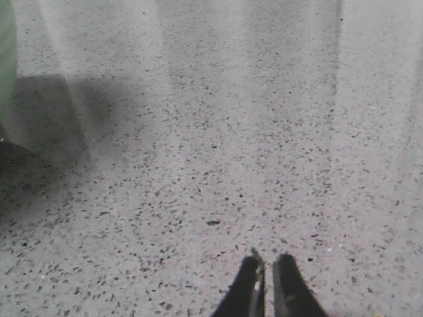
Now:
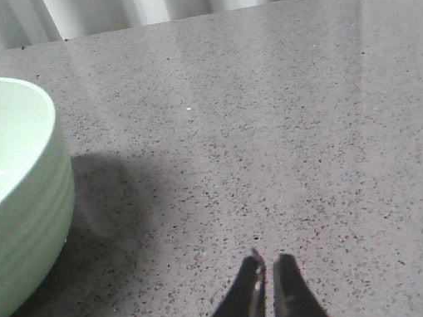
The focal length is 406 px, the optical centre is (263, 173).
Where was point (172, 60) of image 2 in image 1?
[148, 14]
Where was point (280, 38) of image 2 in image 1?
[261, 5]
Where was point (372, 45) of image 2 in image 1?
[351, 14]
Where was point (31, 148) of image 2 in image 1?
out of view
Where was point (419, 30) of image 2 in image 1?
[397, 7]
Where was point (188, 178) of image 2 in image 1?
[148, 99]
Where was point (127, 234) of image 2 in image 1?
[72, 137]
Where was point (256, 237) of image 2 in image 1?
[214, 146]
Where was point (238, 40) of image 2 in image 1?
[219, 4]
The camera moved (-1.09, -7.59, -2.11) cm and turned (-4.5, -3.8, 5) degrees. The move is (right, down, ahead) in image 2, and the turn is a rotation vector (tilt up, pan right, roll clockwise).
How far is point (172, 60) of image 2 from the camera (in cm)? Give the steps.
Match in image 1: (148, 14)
Lens distortion: small
Without the rotation = (148, 14) rotated by (4.5, 3.8, -5) degrees = (158, -11)
Shift in y = -11 − 60 = -71 px
Pixels from centre = -11 − 173 = -184 px
Depth = (focal length × move down − pixels from centre × move ahead) / shift = (406 × (-7.59) − (-184) × (-2.11)) / (-71) = (-3081.54 − 388.24) / (-71) = -3469.78 / (-71) = 48.9 cm
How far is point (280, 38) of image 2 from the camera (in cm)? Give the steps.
Match in image 1: (261, 5)
Lens distortion: small
Without the rotation = (261, 5) rotated by (4.5, 3.8, -5) degrees = (272, -34)
Shift in y = -34 − 38 = -72 px
Pixels from centre = -34 − 173 = -207 px
Depth = (focal length × move down − pixels from centre × move ahead) / shift = (406 × (-7.59) − (-207) × (-2.11)) / (-72) = (-3081.54 − 436.77) / (-72) = -3518.31 / (-72) = 48.9 cm
